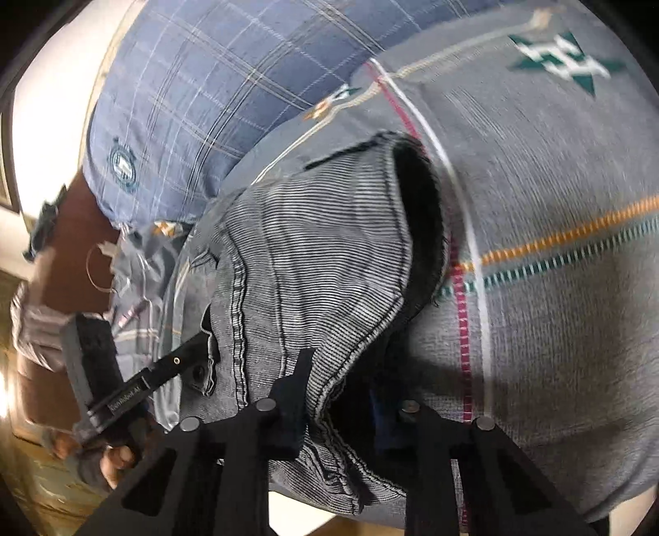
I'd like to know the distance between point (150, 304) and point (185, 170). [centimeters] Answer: roughly 31.1 centimeters
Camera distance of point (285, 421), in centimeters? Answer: The depth is 7.7 centimeters.
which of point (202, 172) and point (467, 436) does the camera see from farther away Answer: Point (202, 172), I'd say.
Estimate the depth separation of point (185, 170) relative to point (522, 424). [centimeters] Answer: That's about 34.1 centimeters.
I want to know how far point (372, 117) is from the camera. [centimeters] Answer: Somewhere near 18.6 centimeters.
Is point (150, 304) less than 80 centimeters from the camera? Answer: yes
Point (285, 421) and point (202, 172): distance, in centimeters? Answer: That's roughly 52.0 centimeters.
